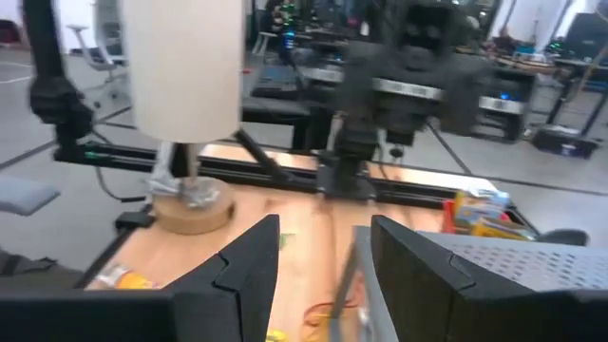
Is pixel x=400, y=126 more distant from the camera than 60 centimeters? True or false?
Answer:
False
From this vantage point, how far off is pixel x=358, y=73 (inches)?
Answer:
10.2 inches
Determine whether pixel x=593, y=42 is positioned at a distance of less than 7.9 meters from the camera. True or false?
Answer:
True
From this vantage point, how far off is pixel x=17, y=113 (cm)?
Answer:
292.8 centimeters
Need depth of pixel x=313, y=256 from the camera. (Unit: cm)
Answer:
50.5 centimeters
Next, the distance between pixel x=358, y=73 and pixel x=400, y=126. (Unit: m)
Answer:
0.063 meters
